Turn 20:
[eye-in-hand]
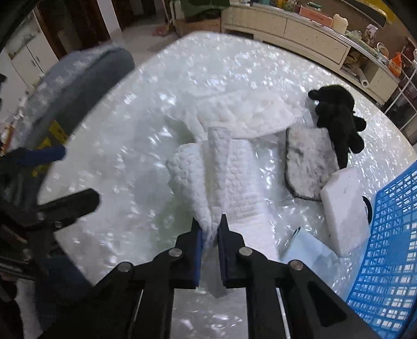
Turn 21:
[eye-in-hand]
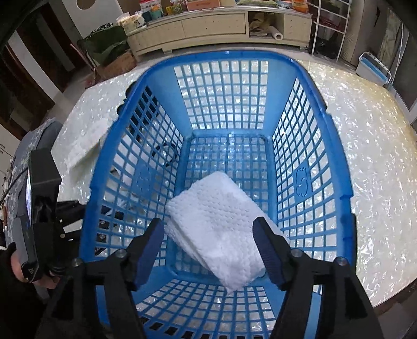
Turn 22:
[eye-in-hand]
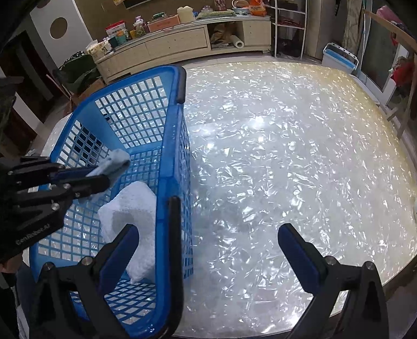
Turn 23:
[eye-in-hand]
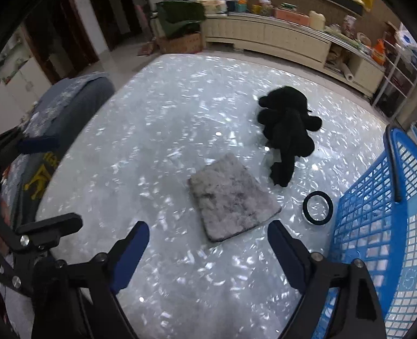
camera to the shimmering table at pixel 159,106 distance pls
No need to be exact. Around 292 mm
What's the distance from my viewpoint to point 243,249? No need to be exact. Around 169 mm
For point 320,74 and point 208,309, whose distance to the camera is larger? Point 320,74
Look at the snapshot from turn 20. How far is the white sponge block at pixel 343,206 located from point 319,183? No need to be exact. Around 39 mm
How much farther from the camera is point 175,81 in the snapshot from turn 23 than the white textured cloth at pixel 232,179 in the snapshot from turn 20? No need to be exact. 219 mm
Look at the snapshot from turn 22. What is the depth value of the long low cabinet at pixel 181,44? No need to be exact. Around 1180 mm
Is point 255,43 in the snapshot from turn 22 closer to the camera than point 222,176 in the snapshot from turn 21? No
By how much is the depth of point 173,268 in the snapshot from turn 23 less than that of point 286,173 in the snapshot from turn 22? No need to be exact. 58 mm
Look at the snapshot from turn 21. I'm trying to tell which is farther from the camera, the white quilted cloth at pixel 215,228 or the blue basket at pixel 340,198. The white quilted cloth
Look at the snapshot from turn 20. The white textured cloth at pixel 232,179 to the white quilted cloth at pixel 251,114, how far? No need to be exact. Around 103 mm
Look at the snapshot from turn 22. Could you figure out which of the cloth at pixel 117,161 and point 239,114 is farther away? Point 239,114
